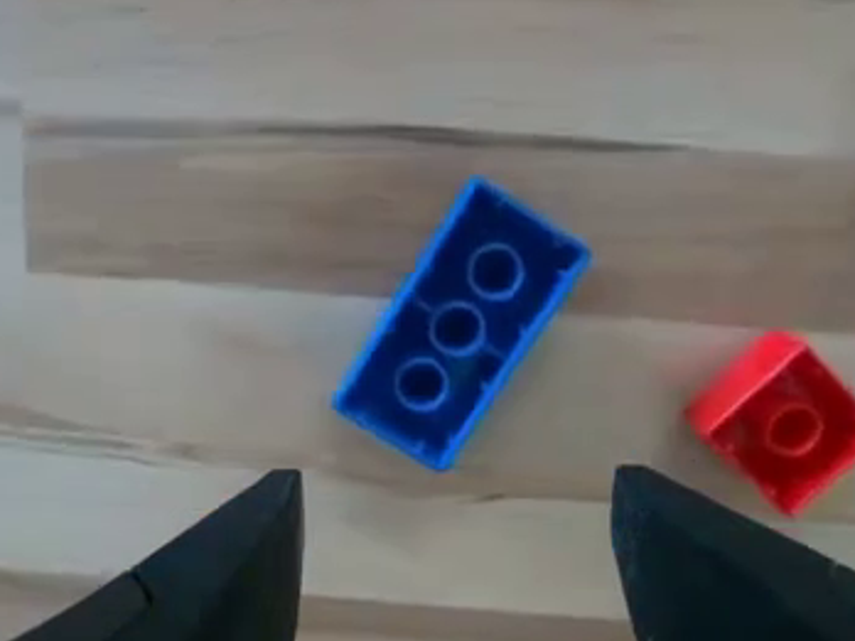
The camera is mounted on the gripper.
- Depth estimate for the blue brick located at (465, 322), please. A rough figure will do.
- Maybe 19 centimeters.
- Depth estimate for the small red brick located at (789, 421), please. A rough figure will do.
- Maybe 19 centimeters.
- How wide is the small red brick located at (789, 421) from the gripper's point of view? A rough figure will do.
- Probably around 4 centimeters.
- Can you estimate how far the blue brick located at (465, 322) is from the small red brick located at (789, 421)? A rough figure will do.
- My estimate is 8 centimeters.
